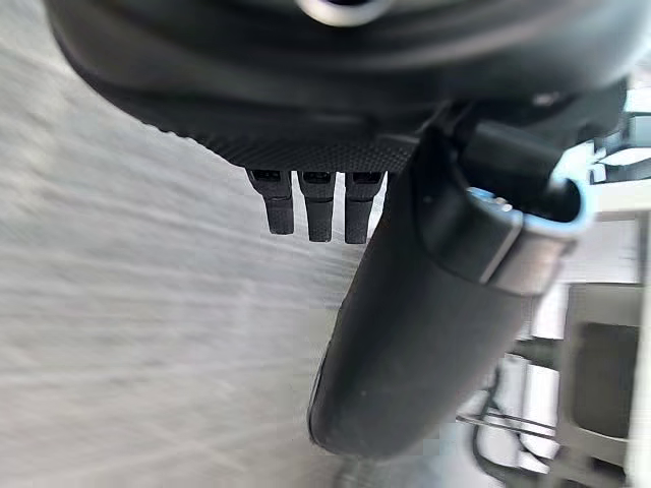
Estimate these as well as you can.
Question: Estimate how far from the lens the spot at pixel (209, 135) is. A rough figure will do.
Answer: Its depth is about 61 mm.

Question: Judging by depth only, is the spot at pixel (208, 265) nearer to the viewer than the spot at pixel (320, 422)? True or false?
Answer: false

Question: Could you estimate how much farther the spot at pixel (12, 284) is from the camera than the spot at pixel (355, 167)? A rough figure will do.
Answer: Around 372 mm deeper.

